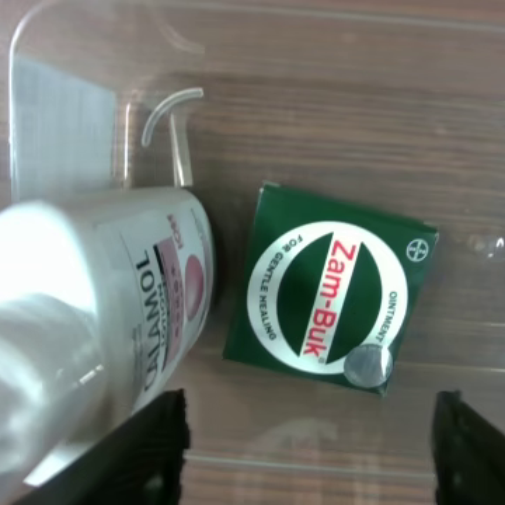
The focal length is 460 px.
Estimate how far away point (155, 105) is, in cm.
17.8
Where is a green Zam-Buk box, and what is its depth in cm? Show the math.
Location: (341, 254)
Edge pixels: (310, 377), (351, 205)
Size in the image = √((351 - 310)² + (377 - 205)²) = 177 px
True size ≈ 6.5 cm
Depth = focal length × true size / size in the image = 460 × 6.5 / 177 = 16.9 cm
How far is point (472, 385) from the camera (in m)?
0.199
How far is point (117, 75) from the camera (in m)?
0.175
